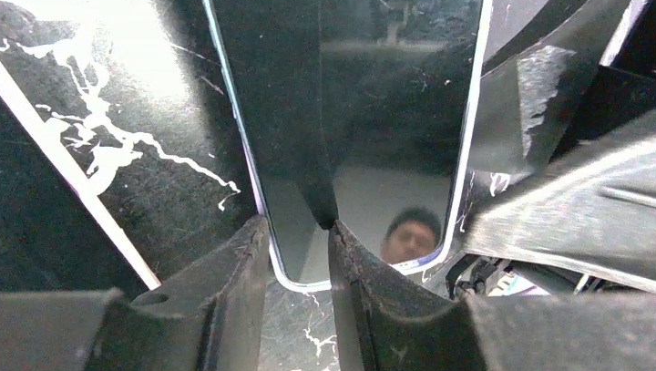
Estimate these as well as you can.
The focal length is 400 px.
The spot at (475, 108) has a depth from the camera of 5.8 inches.
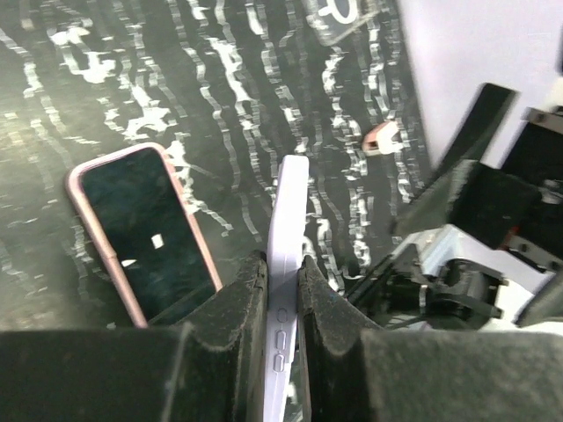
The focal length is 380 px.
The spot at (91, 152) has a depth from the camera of 11.0 inches.
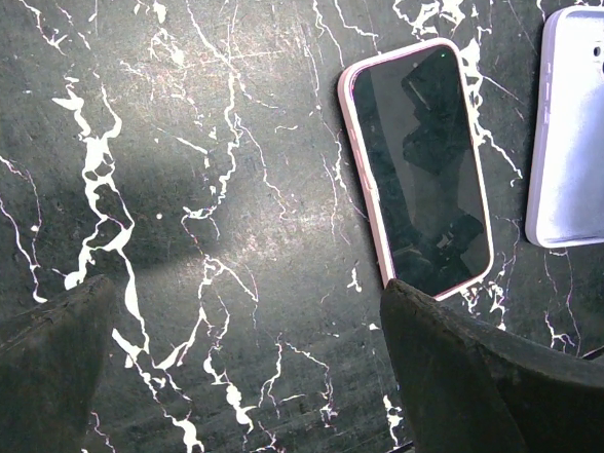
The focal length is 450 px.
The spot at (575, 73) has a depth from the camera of 12.2 inches.
